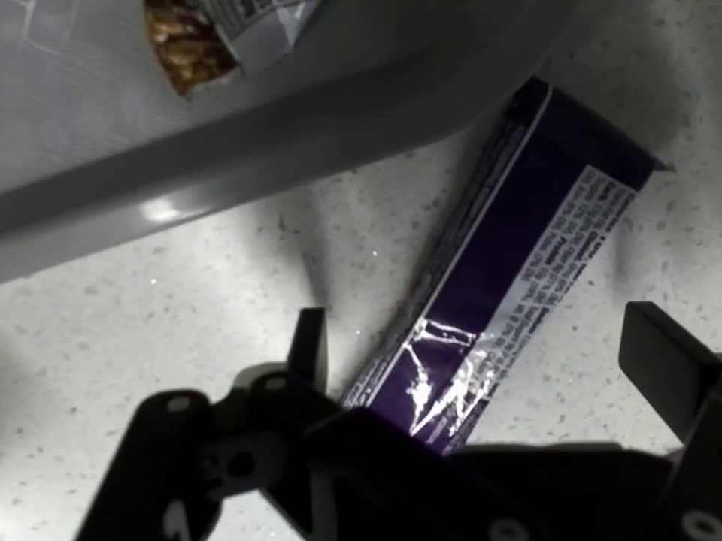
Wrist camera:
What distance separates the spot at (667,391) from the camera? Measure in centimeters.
about 13.2 cm

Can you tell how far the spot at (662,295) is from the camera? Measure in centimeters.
about 17.6 cm

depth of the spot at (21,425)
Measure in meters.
about 0.182 m

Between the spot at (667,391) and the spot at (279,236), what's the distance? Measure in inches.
about 4.3 in

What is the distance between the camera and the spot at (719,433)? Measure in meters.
about 0.087 m

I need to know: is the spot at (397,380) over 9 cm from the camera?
yes

